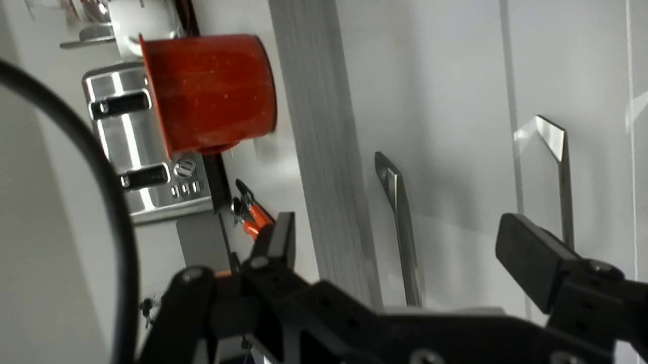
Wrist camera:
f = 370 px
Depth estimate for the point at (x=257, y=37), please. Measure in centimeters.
28.0 centimeters
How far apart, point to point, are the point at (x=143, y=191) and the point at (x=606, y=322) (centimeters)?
59.6 centimeters
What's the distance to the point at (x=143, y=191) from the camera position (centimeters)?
57.1 centimeters
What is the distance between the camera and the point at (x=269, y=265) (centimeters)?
11.4 centimeters
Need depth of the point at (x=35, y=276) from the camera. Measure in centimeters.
74.0 centimeters
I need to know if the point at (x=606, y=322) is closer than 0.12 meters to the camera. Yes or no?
yes
